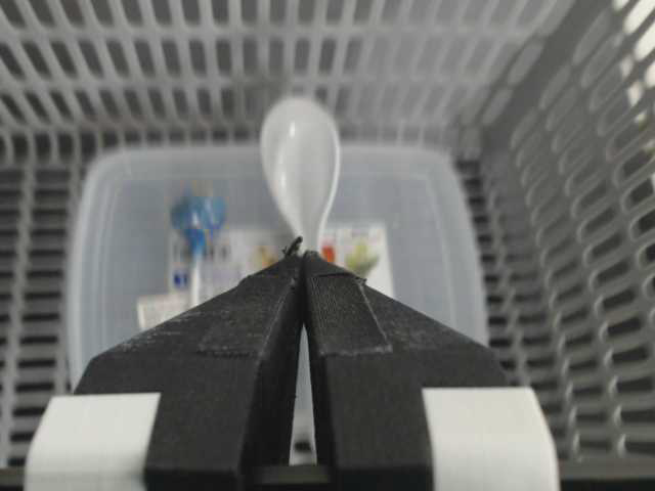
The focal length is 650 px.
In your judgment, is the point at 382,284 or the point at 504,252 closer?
the point at 382,284

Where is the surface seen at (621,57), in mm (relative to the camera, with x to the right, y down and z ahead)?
(159, -95, 337)

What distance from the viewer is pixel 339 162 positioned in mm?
353

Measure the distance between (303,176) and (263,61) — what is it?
0.264 ft

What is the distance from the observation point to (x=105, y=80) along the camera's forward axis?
384mm

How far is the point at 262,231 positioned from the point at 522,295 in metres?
0.19

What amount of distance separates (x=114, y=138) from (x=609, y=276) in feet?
1.04

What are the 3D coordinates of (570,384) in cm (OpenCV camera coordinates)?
(15.0, 8.4, 38.1)

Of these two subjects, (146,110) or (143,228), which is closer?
(143,228)

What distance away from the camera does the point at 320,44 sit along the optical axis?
1.229ft

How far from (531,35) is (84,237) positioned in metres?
0.28

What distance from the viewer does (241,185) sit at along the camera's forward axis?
35.6cm

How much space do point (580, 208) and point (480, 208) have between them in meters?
0.08

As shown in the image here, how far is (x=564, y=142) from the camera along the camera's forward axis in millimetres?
394

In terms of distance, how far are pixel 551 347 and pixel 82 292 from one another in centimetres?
27.6

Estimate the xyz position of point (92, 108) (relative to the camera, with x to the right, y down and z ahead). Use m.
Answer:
(-0.139, -0.083, 0.406)

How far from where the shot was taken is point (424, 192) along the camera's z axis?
36.4cm

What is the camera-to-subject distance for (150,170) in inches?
13.97

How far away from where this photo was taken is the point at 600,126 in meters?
0.36

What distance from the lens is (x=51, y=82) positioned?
380 millimetres
